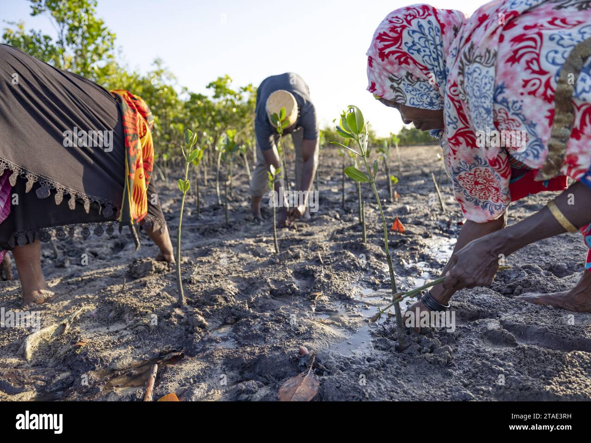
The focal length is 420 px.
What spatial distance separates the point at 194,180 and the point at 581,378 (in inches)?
239

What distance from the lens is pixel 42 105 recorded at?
2.17 metres

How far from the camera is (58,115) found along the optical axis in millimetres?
2242

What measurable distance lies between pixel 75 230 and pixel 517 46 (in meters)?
4.12

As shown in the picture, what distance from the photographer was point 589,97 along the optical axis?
1.22 m

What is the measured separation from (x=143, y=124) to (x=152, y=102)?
4.93 m

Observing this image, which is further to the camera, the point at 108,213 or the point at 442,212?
the point at 442,212

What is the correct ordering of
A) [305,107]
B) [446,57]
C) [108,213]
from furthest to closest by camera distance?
[305,107] > [108,213] > [446,57]

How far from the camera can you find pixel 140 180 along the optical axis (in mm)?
2593

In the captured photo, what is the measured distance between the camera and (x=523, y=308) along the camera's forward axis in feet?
6.74

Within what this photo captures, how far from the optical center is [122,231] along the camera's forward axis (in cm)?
407

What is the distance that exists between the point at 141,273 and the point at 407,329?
5.99 ft

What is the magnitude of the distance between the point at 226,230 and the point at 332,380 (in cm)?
264

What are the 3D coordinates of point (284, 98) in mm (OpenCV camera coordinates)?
(-99, -1077, 3654)

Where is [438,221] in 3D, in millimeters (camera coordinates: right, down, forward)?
(1334, -4, 3895)

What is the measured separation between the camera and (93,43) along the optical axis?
18.4 ft

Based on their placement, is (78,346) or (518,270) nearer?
(78,346)

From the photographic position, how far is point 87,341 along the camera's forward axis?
6.57 ft

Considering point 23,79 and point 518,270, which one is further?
point 518,270

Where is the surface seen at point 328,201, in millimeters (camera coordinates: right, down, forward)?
(396, -241, 5049)

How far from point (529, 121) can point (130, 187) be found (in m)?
2.09

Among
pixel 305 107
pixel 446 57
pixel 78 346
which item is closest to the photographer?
pixel 446 57

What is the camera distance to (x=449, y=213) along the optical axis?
4124 millimetres
